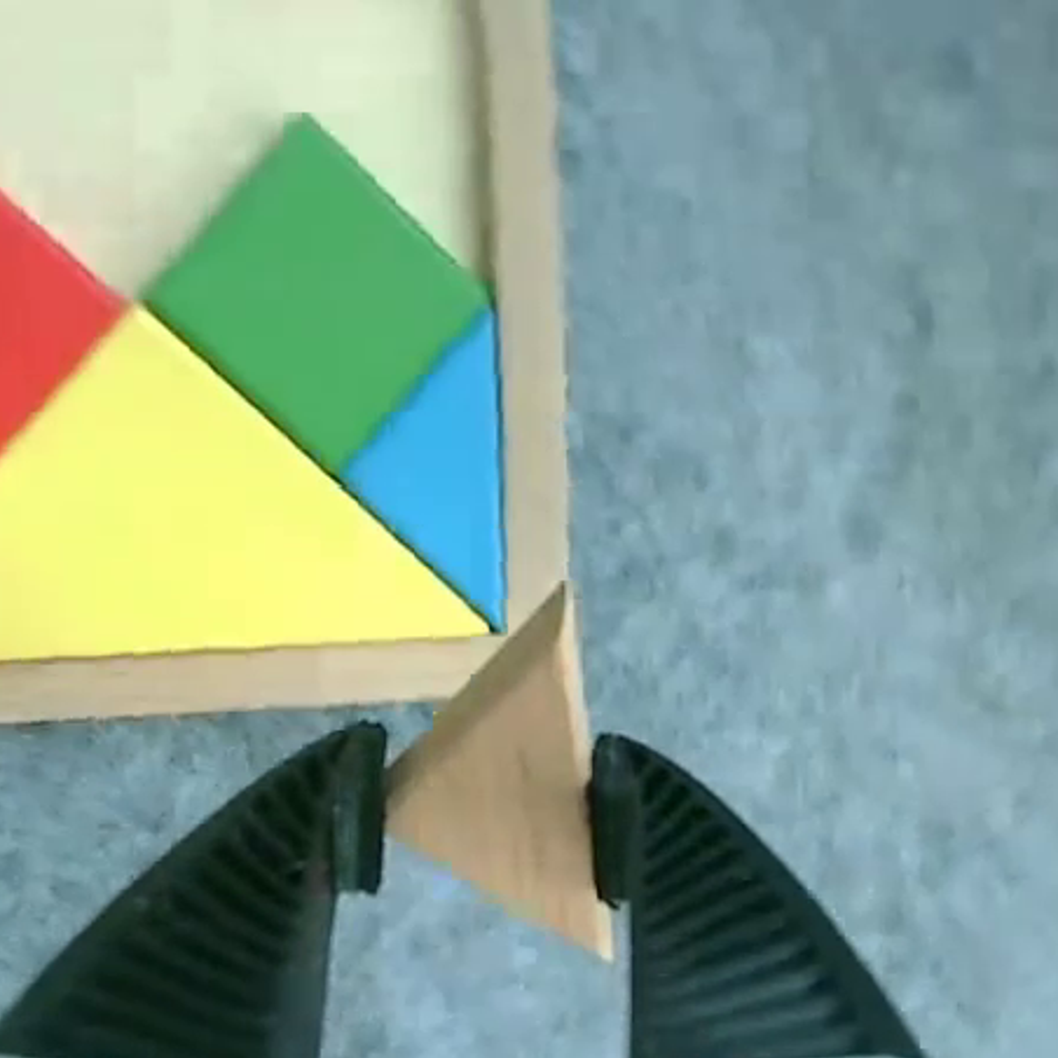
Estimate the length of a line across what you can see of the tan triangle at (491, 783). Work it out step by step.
Actual size ≈ 2.3 cm
Edges: (387, 796), (587, 773)
Apparent size = √((587 - 387)² + (796 - 773)²) = 201 px
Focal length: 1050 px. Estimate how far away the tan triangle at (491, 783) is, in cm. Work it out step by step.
Distance from the camera = focal length × actual size / apparent size = 1050 × 2.3 / 201 = 12.0 cm
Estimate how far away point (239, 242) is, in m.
0.148
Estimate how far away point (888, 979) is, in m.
0.200
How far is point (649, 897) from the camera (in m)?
0.096
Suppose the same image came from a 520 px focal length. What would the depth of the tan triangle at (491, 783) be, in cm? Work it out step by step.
Distance from the camera = focal length × actual size / apparent size = 520 × 2.3 / 201 = 6.0 cm
